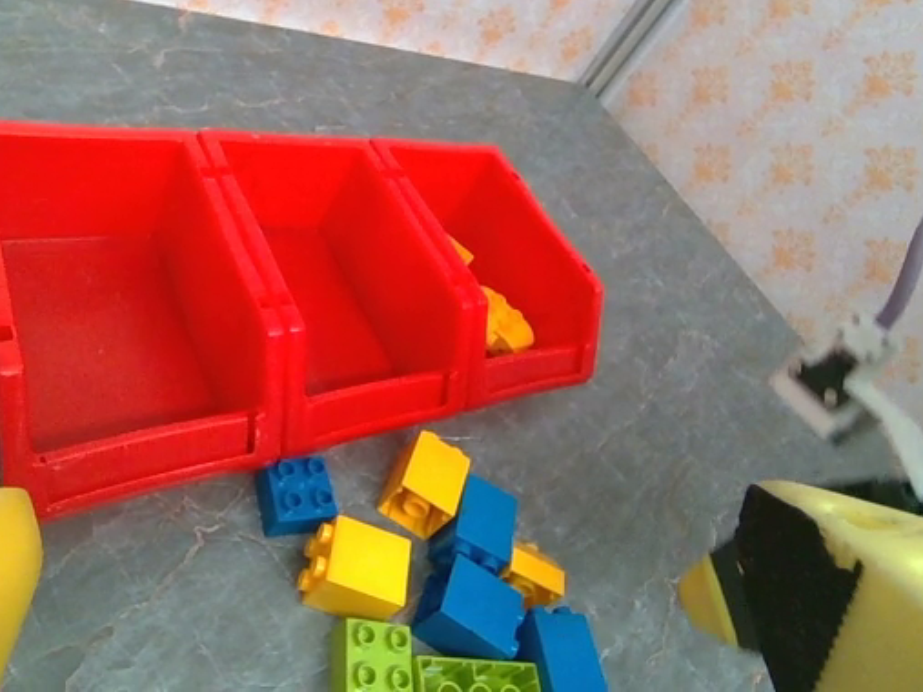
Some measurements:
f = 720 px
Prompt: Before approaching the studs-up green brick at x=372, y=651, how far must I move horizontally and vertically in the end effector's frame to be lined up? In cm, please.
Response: left: 0.4, then down: 21.7

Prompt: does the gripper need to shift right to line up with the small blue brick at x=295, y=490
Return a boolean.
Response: false

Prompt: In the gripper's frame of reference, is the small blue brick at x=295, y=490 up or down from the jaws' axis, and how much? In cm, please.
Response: down: 18.0

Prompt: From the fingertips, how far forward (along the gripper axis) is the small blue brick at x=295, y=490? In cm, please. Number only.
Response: 19.2

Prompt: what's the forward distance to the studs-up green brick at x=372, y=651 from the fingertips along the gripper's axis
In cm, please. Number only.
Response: 13.5

